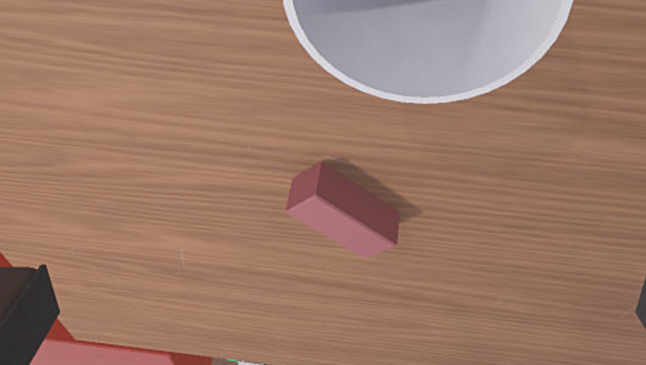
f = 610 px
Need depth of the block at column 343, row 211 from the camera. Answer in m. 0.398 m
Out of point column 348, row 23 and point column 290, row 120, which one is the farther away? point column 290, row 120
Which is farther away in this picture, point column 486, row 363 or point column 446, row 173? point column 486, row 363
depth from camera for point column 470, row 182
Answer in m. 0.400 m
Where along the depth axis is point column 205, row 328, counting from the camera (m)? 0.668 m
What's the camera's distance to point column 431, row 332 (m)? 0.596 m
